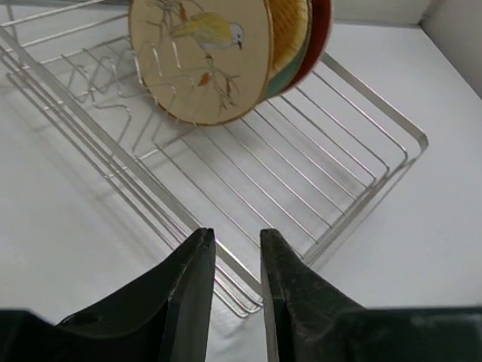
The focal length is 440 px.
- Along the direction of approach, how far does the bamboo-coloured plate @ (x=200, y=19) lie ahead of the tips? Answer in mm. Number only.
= 359
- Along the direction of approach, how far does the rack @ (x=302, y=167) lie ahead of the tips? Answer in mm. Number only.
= 299
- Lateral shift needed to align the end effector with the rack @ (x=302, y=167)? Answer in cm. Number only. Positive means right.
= +7
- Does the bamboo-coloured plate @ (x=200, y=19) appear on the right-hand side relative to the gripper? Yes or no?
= no
